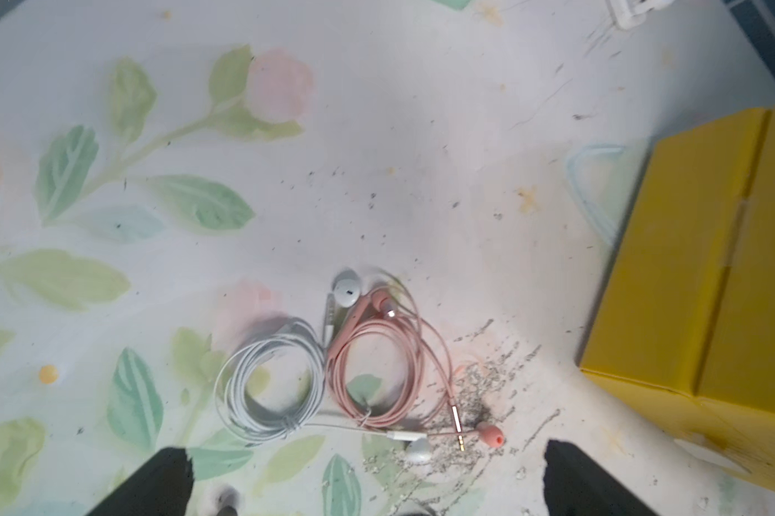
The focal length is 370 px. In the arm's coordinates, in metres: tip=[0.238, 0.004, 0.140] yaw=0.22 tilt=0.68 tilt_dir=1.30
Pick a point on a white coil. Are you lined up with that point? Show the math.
White coil: at (270, 383)
Spot straight below the gripper: (286, 360)
Gap right in the picture ≈ -0.008 m
Gap up in the picture ≈ -0.012 m
Picture right, in the arm's axes = (cos(yaw), sin(yaw)) = (cos(0.22), sin(0.22)) = (0.976, 0.218)
Picture up, in the arm's axes = (-sin(yaw), cos(yaw)) = (-0.218, 0.976)
Move = gap right × picture right + gap up × picture up = -0.008 × (0.976, 0.218) + (-0.012) × (-0.218, 0.976) = (-0.005, -0.013) m
Target = tip + move = (0.238, 0.004) + (-0.005, -0.013) = (0.233, -0.009) m
Distance to move = √((-0.005)² + (-0.013)²) = 0.014 m
Lined up (within 0.02 m)? 0.014 < 0.02, so yes
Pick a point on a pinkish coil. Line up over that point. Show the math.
Pinkish coil: at (380, 372)
Spot straight below the gripper: (286, 360)
Gap right in the picture ≈ 0.058 m
Gap up in the picture ≈ -0.011 m
Picture right, in the arm's axes = (cos(yaw), sin(yaw)) = (cos(0.22), sin(0.22)) = (0.976, 0.218)
Picture up, in the arm's axes = (-sin(yaw), cos(yaw)) = (-0.218, 0.976)
Move = gap right × picture right + gap up × picture up = 0.058 × (0.976, 0.218) + (-0.011) × (-0.218, 0.976) = (0.059, 0.002) m
Target = tip + move = (0.238, 0.004) + (0.059, 0.002) = (0.297, 0.006) m
Distance to move = √(0.059² + 0.002²) = 0.059 m
Lined up before moving (within 0.02 m)? 0.059 ≥ 0.02, so no
